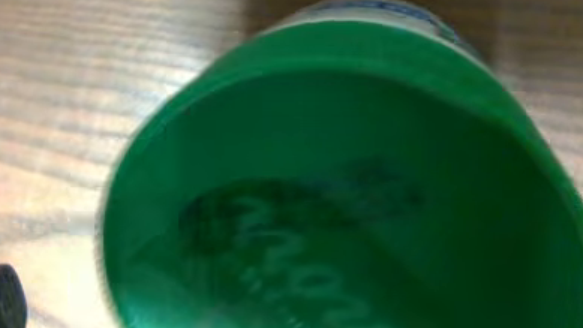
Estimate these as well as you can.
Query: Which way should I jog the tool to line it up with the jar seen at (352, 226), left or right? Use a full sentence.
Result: The side of the gripper that the jar seen at (352, 226) is on is the right.
